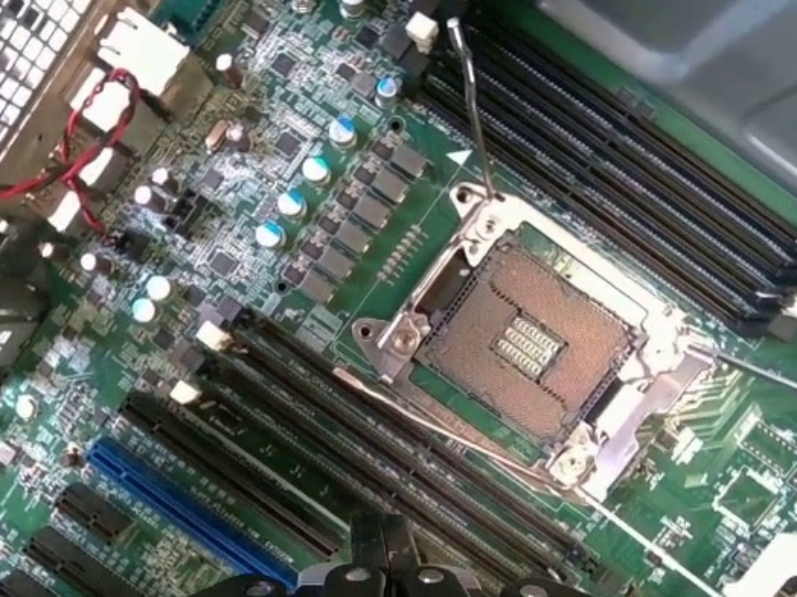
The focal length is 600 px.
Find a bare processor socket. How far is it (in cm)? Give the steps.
Pixel: (526, 341)
Edges: (457, 294), (597, 396)
Apparent span = √((597 − 457)² + (396 − 294)²) = 173 px
Actual span ≈ 5.8 cm
Distance from the camera = focal length × actual span / apparent span = 600 × 5.8 / 173 = 20.1 cm
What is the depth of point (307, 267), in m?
0.205
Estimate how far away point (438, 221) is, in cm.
20.2
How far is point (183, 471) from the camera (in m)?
0.214
